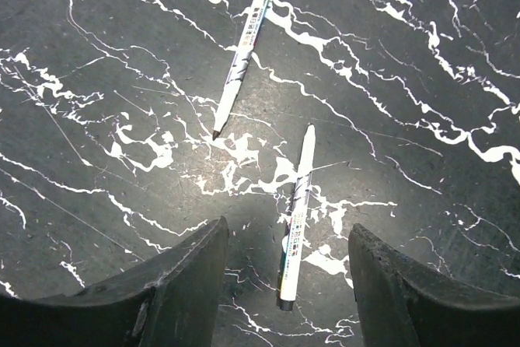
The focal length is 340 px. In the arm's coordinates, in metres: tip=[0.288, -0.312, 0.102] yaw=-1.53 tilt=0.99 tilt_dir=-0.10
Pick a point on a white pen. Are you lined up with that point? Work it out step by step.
White pen: at (293, 241)
Where the gripper would land if it went straight down: (263, 229)
Error right in the picture ≈ 0.021 m
Error up in the picture ≈ -0.009 m
Picture right, in the arm's axes = (cos(yaw), sin(yaw)) = (cos(-1.53), sin(-1.53)) = (0.041, -0.999)
Picture up, in the arm's axes = (-sin(yaw), cos(yaw)) = (0.999, 0.041)
Move = error right × picture right + error up × picture up = 0.021 × (0.041, -0.999) + (-0.009) × (0.999, 0.041) = (-0.008, -0.021) m
Goal = tip + move = (0.288, -0.312) + (-0.008, -0.021) = (0.280, -0.333) m
Distance to move = √((-0.008)² + (-0.021)²) = 0.022 m
Lined up (within 0.02 m)? 0.022 ≥ 0.02, so no
